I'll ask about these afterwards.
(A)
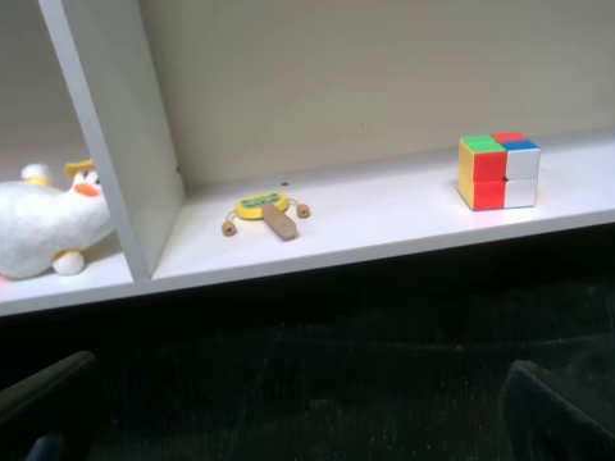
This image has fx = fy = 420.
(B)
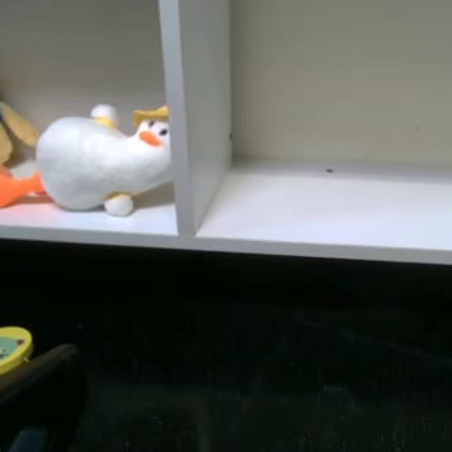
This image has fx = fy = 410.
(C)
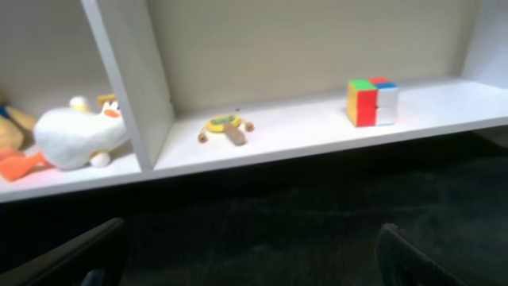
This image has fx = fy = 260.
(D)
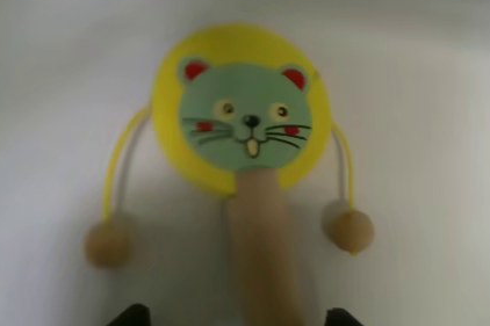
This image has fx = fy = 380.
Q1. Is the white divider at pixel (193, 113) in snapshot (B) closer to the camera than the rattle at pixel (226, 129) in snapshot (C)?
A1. yes

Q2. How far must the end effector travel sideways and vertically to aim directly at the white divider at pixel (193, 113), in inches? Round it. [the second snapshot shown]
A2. left 3 in and up 0 in

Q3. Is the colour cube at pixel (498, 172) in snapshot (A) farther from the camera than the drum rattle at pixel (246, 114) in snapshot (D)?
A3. yes

